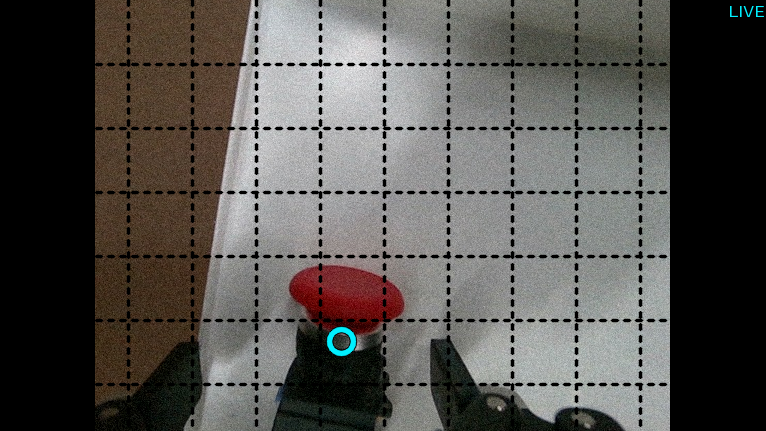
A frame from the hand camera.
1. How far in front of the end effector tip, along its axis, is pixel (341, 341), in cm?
approx. 5.6 cm
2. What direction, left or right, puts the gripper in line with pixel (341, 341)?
right
